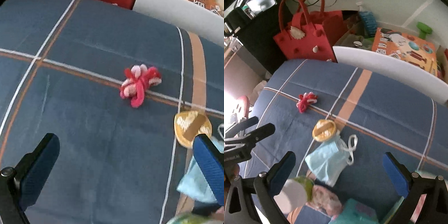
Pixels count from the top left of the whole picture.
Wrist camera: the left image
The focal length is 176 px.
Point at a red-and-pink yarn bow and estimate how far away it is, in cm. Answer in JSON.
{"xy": [139, 84], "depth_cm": 20.4}
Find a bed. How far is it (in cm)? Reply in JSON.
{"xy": [97, 148], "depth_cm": 18.3}
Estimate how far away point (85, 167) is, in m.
0.172
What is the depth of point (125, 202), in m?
0.167
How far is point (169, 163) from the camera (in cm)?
19.7
